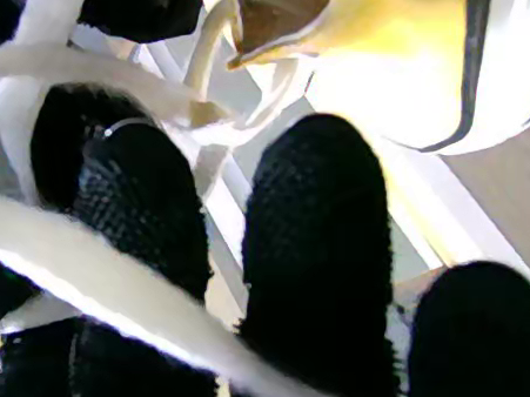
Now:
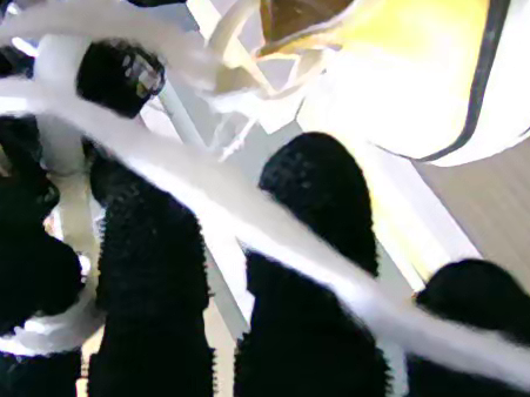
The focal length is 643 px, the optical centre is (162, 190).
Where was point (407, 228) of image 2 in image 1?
[421, 203]
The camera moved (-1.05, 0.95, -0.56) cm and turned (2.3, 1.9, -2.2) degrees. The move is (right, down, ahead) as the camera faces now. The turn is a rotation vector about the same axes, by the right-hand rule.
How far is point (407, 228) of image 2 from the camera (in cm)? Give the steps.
In image 1: (421, 203)
Lens distortion: small
With the camera's turn undone = (421, 203) rotated by (-2.3, -1.9, 2.2) degrees = (396, 238)
Shift in x = 396 - 407 = -11 px
Pixels from centre = 396 - 162 = 234 px
Depth = (focal length × move right - pixels from centre × move ahead) / shift = (643 × (-1.05) - 234 × (-0.56)) / (-11) = (-675.15 - (-131.04)) / (-11) = -544.11 / (-11) = 49.5 cm
